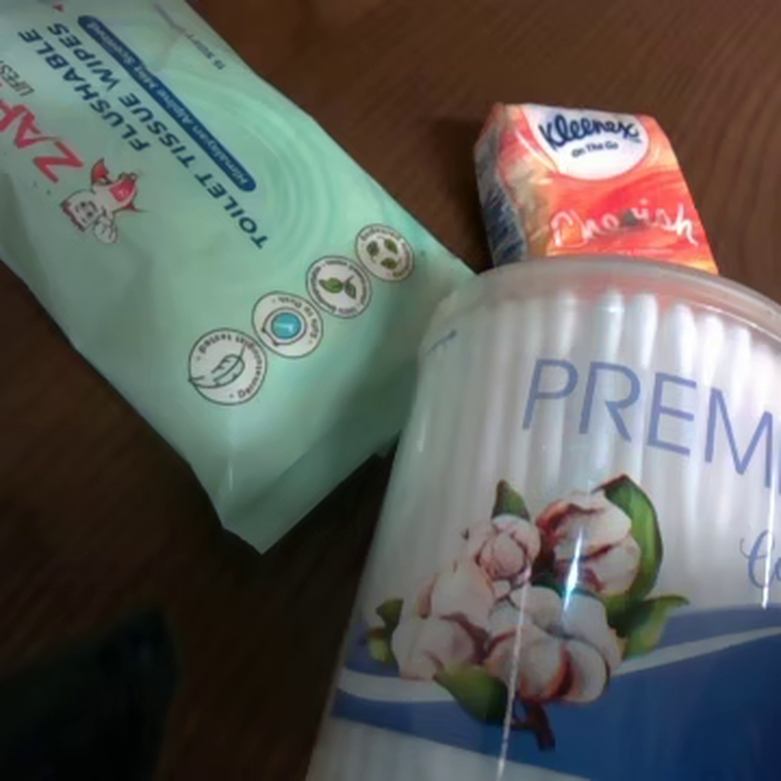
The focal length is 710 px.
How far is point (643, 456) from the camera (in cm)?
9.4
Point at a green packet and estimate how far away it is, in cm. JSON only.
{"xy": [233, 272], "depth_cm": 13.7}
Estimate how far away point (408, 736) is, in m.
0.085
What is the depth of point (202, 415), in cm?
12.7
